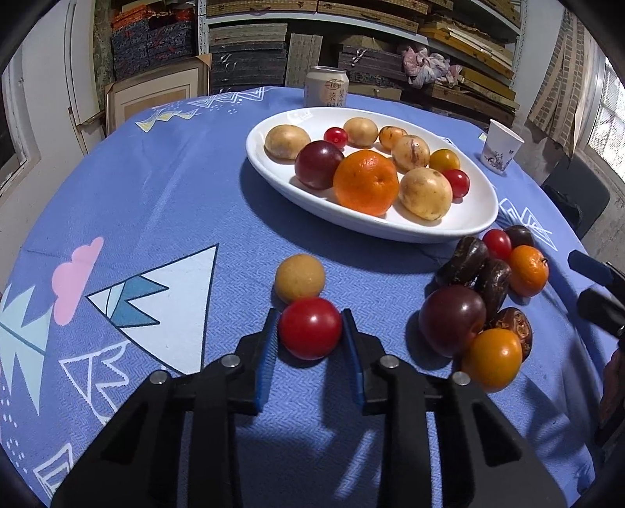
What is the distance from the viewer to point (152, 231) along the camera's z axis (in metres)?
0.161

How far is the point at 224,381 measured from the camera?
68 mm

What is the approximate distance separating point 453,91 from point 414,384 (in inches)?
57.66

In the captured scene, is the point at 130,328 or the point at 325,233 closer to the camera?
the point at 130,328

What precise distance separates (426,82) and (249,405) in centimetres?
141.2

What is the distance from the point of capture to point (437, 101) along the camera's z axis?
0.987 meters

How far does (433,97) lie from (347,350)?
1437mm

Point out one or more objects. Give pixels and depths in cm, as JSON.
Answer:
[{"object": "tan fruit", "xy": [299, 278], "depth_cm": 12.1}]

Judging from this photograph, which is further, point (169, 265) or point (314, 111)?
point (314, 111)

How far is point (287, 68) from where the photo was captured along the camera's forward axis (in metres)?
0.955

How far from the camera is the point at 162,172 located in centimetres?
21.5

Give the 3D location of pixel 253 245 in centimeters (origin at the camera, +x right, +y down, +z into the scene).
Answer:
(-3.7, -0.8, 16.1)

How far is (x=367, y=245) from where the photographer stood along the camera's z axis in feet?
0.553

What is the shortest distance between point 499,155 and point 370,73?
3.392 ft

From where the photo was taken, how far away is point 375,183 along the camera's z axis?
0.143 metres

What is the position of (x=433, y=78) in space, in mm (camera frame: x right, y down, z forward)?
(648, -929, 860)

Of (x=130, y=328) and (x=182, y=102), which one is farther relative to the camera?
(x=182, y=102)

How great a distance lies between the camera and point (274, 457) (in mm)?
82
